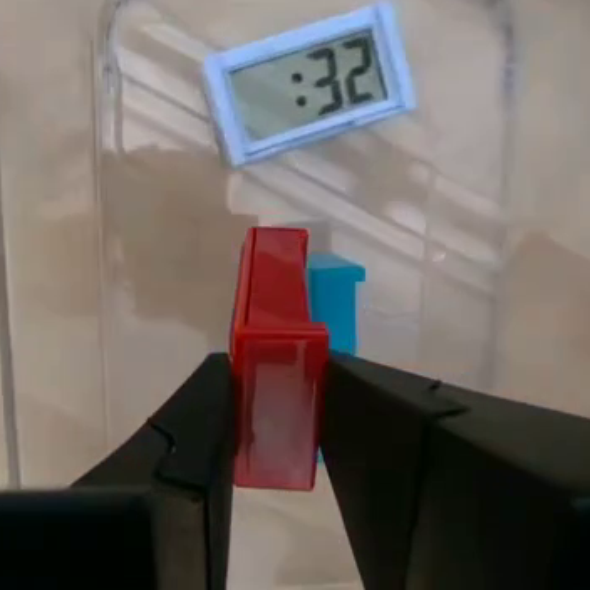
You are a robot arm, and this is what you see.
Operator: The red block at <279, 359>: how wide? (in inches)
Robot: About 0.7 in, judging by the image.
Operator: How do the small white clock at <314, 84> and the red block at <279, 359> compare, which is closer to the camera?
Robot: The red block is closer.
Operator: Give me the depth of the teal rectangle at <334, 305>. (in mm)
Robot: Looks like 166 mm.
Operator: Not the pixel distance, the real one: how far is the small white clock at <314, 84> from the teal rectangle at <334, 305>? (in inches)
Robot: Somewhere around 2.8 in.
